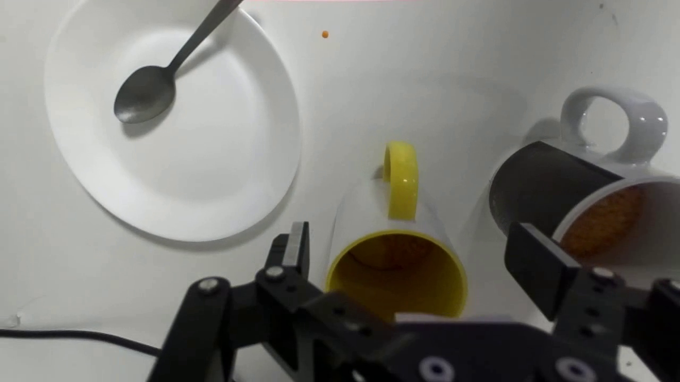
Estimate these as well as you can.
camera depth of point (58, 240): 12.7 inches
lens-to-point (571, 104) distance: 9.1 inches
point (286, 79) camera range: 9.7 inches
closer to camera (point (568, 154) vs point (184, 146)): point (568, 154)
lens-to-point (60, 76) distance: 10.0 inches
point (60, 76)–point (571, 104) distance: 13.5 inches
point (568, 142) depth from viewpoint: 9.3 inches
